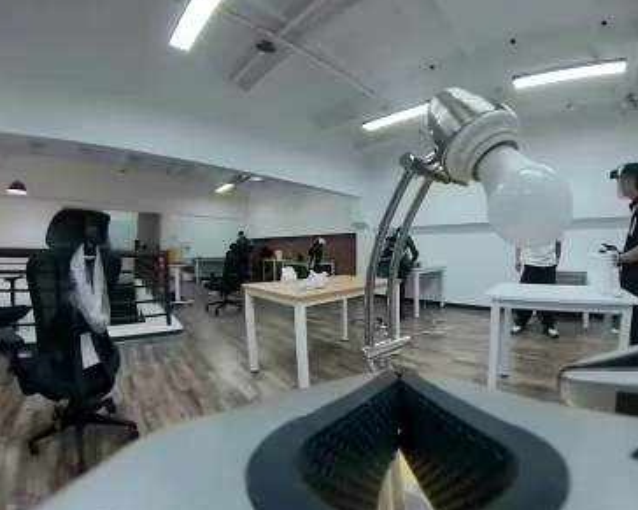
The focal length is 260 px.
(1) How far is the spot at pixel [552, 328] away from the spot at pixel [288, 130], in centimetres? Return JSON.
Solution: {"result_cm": 469.6}
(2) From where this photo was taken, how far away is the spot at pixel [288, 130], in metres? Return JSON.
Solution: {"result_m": 4.092}
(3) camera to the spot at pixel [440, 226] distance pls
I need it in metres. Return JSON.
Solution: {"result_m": 4.062}
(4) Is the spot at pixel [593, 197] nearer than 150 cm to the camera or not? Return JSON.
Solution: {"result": false}
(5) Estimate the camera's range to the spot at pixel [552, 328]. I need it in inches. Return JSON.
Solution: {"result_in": 88.3}
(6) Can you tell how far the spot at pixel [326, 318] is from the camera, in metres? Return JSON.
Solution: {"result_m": 3.903}
